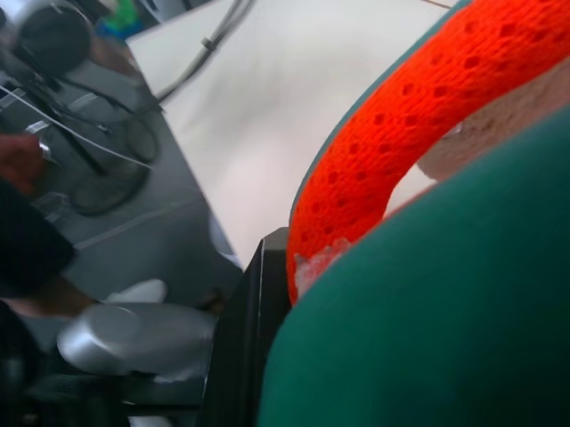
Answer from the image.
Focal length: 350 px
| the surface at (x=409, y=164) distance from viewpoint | 0.066 m |
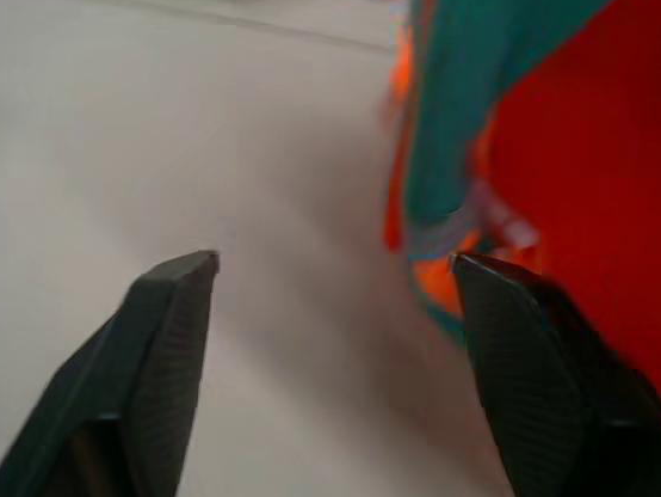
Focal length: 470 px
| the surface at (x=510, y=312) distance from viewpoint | 0.077 m |
